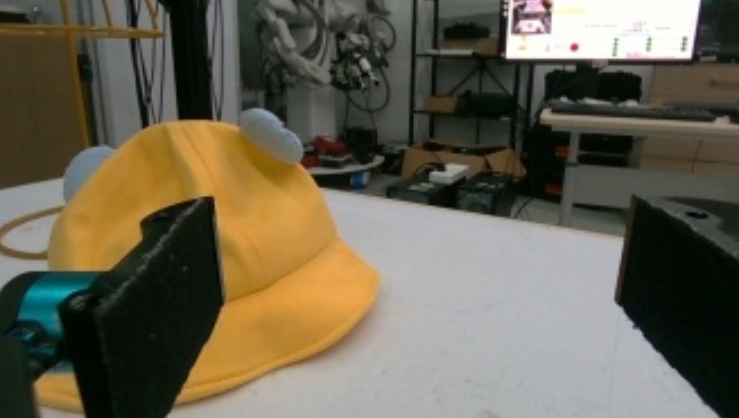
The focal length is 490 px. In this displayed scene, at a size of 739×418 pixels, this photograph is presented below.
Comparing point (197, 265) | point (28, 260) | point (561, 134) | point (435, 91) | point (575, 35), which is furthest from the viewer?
point (435, 91)

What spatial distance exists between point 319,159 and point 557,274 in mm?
2782

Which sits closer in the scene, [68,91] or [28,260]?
[28,260]

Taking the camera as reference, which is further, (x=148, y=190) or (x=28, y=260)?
(x=28, y=260)

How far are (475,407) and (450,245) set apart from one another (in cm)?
21.3

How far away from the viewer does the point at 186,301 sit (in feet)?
0.277

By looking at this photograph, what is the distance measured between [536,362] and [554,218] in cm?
255.1

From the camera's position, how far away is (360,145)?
3.408 metres

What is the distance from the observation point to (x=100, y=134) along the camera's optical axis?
1.944 m

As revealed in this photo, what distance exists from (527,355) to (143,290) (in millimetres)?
249

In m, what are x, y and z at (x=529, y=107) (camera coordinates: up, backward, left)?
(0.667, -3.199, -1.050)

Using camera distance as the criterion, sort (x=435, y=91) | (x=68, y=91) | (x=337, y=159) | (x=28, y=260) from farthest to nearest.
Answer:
(x=435, y=91) → (x=337, y=159) → (x=68, y=91) → (x=28, y=260)

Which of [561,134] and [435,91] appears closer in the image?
[561,134]

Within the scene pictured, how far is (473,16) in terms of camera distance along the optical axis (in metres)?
3.295

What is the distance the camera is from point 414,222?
19.55 inches

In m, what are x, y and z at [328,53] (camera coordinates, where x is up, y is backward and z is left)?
(1.023, -3.193, 0.266)

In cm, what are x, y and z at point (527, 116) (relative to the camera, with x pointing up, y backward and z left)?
(60.3, -317.6, -102.8)

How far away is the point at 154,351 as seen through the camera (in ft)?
0.242

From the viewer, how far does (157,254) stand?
0.075 metres

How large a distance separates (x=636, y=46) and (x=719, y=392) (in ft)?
5.947

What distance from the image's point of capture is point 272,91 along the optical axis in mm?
3346

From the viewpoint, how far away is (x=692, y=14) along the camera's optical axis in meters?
1.504

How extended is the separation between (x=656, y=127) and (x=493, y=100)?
1.884 m
